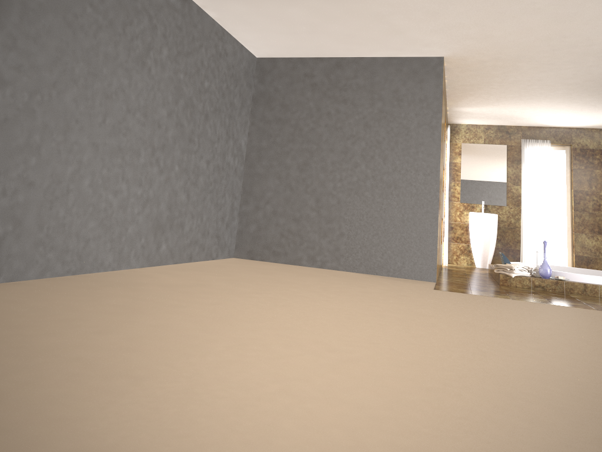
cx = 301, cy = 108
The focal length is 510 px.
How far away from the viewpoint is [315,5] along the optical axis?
4.81m

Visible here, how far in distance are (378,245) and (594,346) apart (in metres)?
2.99

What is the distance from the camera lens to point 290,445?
3.91ft

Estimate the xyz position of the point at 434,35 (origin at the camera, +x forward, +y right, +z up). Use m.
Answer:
(5.28, 1.38, 0.76)

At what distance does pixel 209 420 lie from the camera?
1.29m

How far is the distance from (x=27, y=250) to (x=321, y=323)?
186 cm

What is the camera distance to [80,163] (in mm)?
3537

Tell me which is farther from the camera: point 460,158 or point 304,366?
point 460,158

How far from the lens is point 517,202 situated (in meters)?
8.80

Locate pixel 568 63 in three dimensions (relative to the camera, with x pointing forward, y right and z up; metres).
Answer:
(5.73, 3.01, 0.51)

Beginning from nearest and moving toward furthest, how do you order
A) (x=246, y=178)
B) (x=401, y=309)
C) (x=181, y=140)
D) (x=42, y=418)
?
(x=42, y=418) < (x=401, y=309) < (x=181, y=140) < (x=246, y=178)

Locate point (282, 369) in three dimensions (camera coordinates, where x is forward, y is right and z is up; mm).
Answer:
(1782, -65, -914)

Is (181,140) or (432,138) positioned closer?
(181,140)

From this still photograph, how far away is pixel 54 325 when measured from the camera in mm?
2103

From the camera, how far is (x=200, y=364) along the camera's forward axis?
1.75 m

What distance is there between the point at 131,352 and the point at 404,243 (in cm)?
414

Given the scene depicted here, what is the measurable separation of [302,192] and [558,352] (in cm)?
371

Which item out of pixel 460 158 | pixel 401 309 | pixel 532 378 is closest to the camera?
pixel 532 378

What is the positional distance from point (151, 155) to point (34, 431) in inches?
130

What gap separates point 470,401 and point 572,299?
4052 mm

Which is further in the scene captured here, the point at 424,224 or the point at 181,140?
the point at 424,224

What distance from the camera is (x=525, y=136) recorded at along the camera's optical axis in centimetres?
901

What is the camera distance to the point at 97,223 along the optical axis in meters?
3.73
